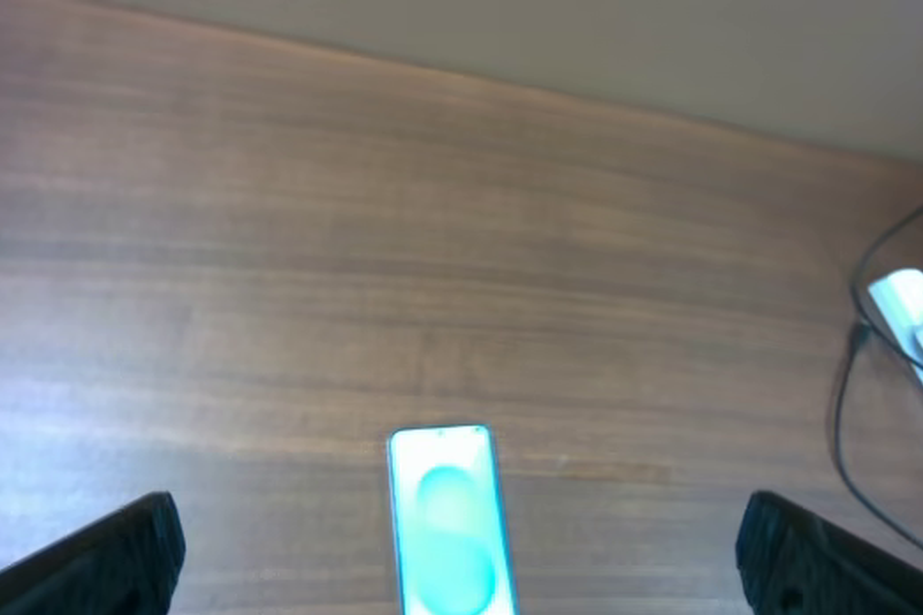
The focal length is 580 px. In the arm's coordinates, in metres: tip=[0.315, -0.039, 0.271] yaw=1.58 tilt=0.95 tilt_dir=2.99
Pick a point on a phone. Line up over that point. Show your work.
Phone: pixel (450, 529)
Spot straight below the gripper: (357, 587)
Gap right in the image ≈ 0.055 m
Gap up in the image ≈ 0.034 m
Image right, in the arm's axes = (cos(yaw), sin(yaw)) = (cos(1.58), sin(1.58)) = (-0.009, 1.000)
Image up, in the arm's axes = (-sin(yaw), cos(yaw)) = (-1.000, -0.009)
Move = gap right · image right + gap up · image up = 0.055 · (-0.009, 1.000) + 0.034 · (-1.000, -0.009) = (-0.034, 0.055) m
New position = tip + move = (0.315, -0.039) + (-0.034, 0.055) = (0.281, 0.016) m
Distance to move = √((-0.034)² + 0.055²) = 0.065 m
Already lined up (within 0.02 m)? 0.065 ≥ 0.02, so no
